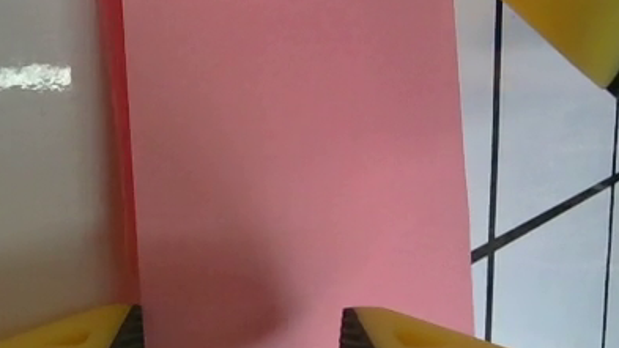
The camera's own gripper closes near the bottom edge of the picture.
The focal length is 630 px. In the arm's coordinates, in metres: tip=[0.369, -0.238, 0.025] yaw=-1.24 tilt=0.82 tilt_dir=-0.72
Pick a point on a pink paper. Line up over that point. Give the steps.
Pink paper: pixel (295, 120)
Spot straight below the gripper: (190, 309)
Error right in the image: about 0.025 m
Error up in the image: about 0.030 m
Image right, in the arm's axes = (cos(yaw), sin(yaw)) = (cos(-1.24), sin(-1.24)) = (0.325, -0.946)
Image up, in the arm's axes = (-sin(yaw), cos(yaw)) = (0.946, 0.325)
Move = error right * image right + error up * image up = 0.025 * (0.325, -0.946) + 0.030 * (0.946, 0.325) = (0.037, -0.014) m
Target = tip + move = (0.369, -0.238) + (0.037, -0.014) = (0.406, -0.252) m
Distance to move = sqrt(0.037^2 + (-0.014)^2) = 0.040 m
Lined up before moving (within 0.02 m)? 0.040 >= 0.02, so no
